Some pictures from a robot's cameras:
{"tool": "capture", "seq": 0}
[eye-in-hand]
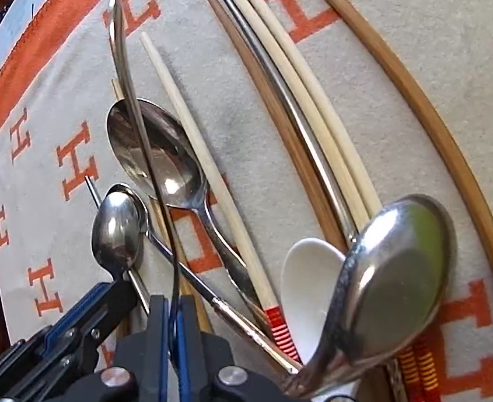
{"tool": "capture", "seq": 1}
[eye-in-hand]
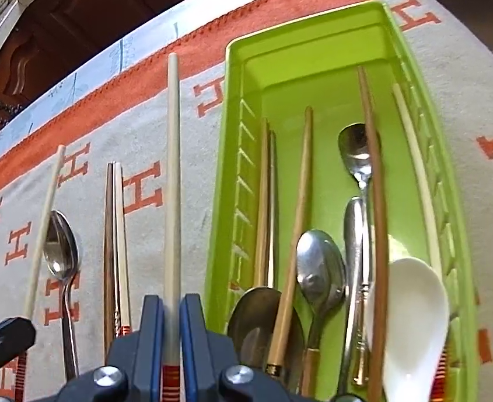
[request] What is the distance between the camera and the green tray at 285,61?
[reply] Around 24.7 cm
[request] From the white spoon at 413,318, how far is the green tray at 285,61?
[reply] Around 18.9 cm
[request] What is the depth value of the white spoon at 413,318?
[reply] Around 14.7 cm
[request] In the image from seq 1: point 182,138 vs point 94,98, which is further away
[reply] Point 94,98
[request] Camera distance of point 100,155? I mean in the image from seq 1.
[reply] Around 32.8 cm
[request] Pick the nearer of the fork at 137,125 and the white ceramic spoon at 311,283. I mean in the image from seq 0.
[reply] The white ceramic spoon
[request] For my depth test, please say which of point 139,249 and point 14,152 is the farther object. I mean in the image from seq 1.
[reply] Point 14,152
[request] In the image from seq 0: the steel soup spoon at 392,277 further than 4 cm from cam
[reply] Yep
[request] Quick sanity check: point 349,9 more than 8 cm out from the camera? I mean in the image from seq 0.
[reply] Yep
